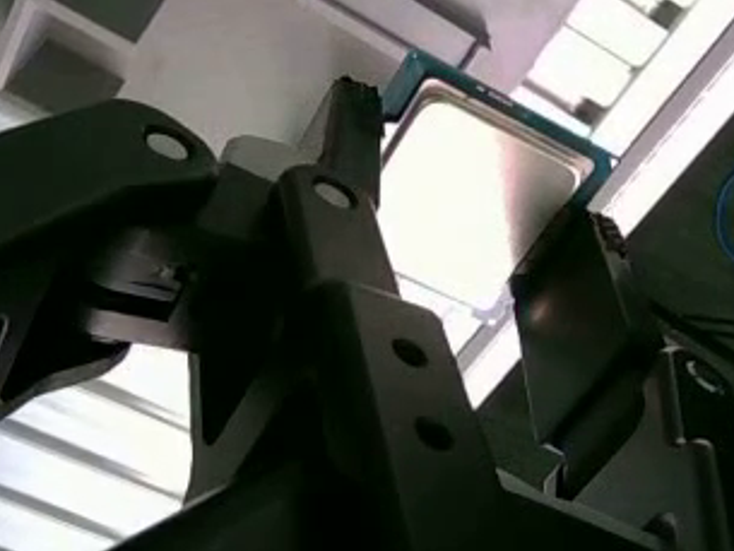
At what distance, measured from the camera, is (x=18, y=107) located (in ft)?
0.893

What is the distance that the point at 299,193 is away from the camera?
0.113 meters

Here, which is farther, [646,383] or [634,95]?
[634,95]

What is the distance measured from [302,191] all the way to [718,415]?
0.185 ft

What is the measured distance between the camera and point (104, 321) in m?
0.113

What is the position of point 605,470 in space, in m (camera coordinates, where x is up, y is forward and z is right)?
(-0.025, 0.121, 0.030)

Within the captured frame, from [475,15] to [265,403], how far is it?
21.6 cm

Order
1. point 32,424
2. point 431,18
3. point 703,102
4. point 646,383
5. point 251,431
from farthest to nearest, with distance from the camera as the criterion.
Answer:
point 32,424, point 703,102, point 431,18, point 646,383, point 251,431

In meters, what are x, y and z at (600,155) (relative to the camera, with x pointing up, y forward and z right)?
(0.019, 0.150, 0.037)

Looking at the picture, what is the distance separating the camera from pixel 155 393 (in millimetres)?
392

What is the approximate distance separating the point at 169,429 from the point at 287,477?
335 mm

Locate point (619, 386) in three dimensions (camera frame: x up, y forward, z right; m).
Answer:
(-0.015, 0.126, 0.034)

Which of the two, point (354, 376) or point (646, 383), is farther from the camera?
point (646, 383)

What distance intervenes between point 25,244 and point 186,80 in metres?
0.227

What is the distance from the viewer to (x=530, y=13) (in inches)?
11.39

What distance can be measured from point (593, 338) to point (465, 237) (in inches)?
1.16

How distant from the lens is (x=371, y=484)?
77 mm

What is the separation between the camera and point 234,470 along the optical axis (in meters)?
0.103

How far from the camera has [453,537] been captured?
73 mm

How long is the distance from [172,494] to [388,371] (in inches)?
14.29

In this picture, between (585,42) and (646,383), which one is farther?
(585,42)

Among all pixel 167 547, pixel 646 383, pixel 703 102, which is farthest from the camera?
pixel 703 102

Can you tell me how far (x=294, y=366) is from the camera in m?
0.096
